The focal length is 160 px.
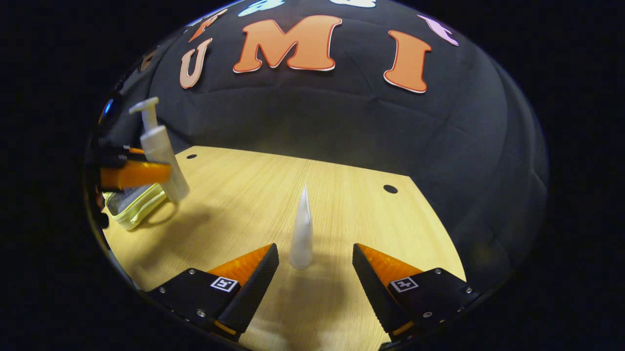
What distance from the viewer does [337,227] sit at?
1.052 feet

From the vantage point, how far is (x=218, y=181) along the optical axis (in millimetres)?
402

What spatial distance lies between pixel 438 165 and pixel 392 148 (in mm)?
248

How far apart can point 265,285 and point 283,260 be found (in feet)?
0.49

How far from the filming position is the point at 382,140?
49.0 cm

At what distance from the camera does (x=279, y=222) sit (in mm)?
313

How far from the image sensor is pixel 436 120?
37.7 centimetres

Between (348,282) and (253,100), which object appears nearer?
(348,282)

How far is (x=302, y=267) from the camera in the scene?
22.1 centimetres

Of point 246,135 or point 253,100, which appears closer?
point 253,100

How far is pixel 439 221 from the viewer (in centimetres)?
34.5

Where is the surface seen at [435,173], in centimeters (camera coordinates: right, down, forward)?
(52.7, -3.3, 52.4)

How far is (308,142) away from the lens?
54.7 cm

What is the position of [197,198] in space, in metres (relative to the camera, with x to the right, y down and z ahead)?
(-0.312, 0.053, 0.324)

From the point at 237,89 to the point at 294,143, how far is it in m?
0.33

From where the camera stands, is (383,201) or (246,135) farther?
(246,135)

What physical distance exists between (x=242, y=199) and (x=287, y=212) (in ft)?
0.41

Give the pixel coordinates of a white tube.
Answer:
(302,234)

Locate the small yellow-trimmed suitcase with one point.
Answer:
(132, 205)

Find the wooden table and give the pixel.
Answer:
(234, 209)
